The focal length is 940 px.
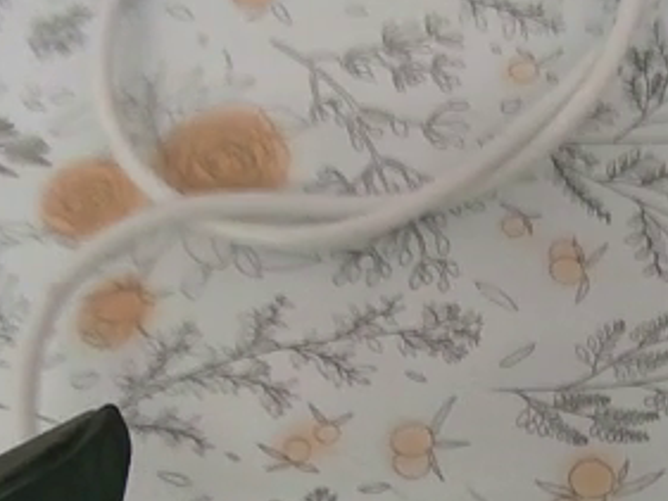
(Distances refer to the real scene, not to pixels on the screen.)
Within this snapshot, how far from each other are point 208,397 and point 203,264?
1.59 inches

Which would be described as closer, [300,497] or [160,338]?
[300,497]

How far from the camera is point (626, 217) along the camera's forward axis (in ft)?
0.874

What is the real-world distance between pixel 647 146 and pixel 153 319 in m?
0.154

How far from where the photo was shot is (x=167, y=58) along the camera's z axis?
1.020 ft

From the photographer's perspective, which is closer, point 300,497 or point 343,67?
point 300,497

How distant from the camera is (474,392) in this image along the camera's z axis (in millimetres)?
248

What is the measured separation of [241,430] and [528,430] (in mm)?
77

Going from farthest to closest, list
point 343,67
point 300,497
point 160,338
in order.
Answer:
point 343,67 → point 160,338 → point 300,497

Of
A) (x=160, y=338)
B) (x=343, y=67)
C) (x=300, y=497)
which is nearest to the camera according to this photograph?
(x=300, y=497)

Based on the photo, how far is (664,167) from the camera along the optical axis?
27.2 centimetres

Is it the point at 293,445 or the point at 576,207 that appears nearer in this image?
the point at 293,445

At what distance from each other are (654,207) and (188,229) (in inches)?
5.37

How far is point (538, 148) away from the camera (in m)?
0.266

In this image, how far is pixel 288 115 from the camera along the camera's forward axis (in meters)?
0.296

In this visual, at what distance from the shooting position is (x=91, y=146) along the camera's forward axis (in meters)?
0.299

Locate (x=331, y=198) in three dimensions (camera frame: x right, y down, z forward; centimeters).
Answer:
(0.0, -1.5, 27.2)

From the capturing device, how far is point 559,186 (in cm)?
27.3

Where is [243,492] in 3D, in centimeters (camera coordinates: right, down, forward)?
(-2.3, 6.4, 24.4)

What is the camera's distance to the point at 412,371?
0.253 meters

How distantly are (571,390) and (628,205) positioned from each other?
2.36 inches

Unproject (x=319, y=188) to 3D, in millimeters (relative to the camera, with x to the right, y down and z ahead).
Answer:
(-4, -18, 282)

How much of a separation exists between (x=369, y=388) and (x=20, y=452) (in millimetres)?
138
